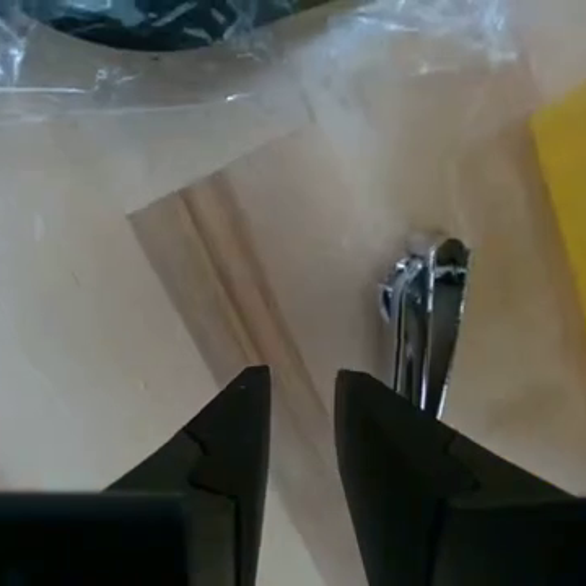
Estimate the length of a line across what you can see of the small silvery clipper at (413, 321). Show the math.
Physical size ≈ 1.7 cm
Opposite edges: (382, 316), (458, 330)
Size in the image = √((458 - 382)² + (330 - 316)²) = 77 px
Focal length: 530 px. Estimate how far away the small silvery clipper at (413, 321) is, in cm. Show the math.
Depth = focal length · physical size / size in the image = 530 · 1.7 / 77 = 11.7 cm
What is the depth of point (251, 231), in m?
0.111
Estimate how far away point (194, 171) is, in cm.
10.7
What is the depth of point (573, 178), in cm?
9.6
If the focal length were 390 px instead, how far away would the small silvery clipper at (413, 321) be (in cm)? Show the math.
Depth = focal length · physical size / size in the image = 390 · 1.7 / 77 = 8.6 cm
